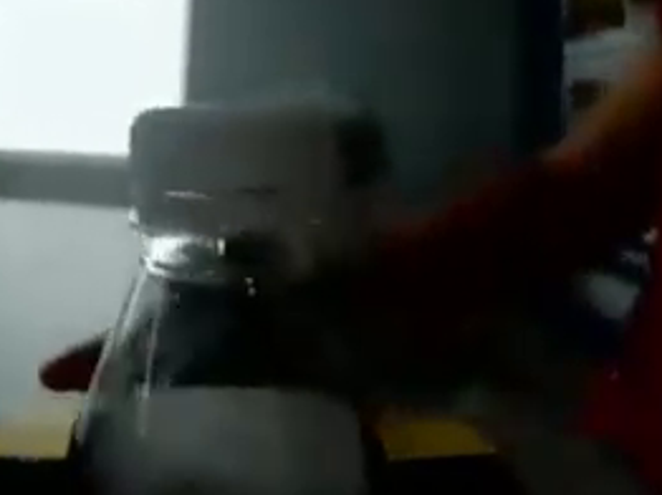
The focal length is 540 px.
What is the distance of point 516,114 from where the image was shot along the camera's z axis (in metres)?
2.478

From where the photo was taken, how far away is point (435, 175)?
97.41 inches

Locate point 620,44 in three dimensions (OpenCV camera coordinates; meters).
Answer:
(1.096, -0.682, 1.659)

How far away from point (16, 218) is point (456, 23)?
2063 mm

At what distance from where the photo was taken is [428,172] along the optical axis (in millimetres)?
2469

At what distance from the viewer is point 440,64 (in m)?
2.373

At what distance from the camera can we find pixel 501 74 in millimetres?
2423

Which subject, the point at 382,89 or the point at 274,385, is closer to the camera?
the point at 274,385

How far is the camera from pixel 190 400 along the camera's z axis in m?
0.077

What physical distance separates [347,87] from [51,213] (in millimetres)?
1383

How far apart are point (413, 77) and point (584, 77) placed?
81.1 centimetres

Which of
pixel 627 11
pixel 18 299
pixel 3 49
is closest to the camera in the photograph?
pixel 18 299

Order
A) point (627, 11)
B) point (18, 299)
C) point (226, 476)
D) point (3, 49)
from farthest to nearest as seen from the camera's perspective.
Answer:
point (3, 49), point (627, 11), point (18, 299), point (226, 476)

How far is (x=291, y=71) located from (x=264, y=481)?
93.57 inches

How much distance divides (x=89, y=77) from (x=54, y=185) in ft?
1.799

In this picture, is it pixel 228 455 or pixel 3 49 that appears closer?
pixel 228 455

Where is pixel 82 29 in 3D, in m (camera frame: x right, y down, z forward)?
(-1.134, -1.012, 2.145)

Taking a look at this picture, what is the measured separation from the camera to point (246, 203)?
8.2 centimetres

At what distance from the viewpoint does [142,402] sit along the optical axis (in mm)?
78

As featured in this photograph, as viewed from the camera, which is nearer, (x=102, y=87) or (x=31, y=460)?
(x=31, y=460)

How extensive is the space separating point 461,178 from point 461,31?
69.0 centimetres

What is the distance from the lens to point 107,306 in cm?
92.5

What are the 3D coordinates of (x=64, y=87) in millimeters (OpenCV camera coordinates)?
(-1231, -742, 2198)
